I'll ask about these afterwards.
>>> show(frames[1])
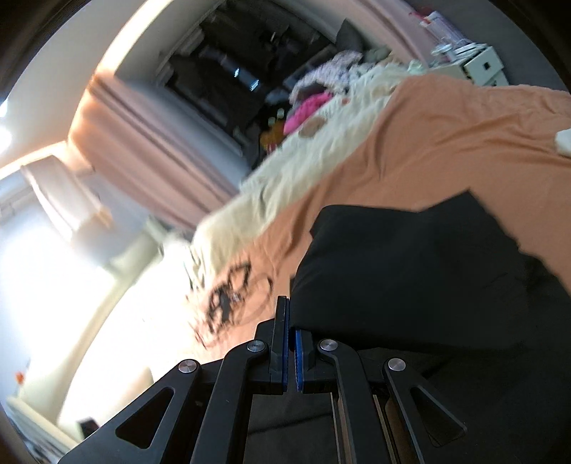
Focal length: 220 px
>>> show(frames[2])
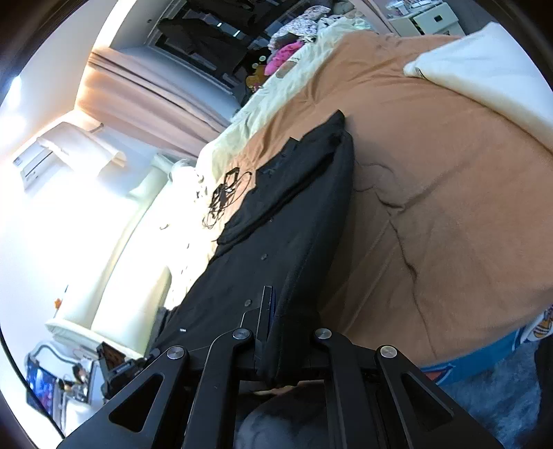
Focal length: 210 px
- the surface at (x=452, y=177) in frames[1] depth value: 311 mm
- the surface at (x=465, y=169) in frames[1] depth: 289 mm
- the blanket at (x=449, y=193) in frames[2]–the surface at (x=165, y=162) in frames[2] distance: 2041 mm
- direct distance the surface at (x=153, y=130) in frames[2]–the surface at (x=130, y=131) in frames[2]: 290 mm
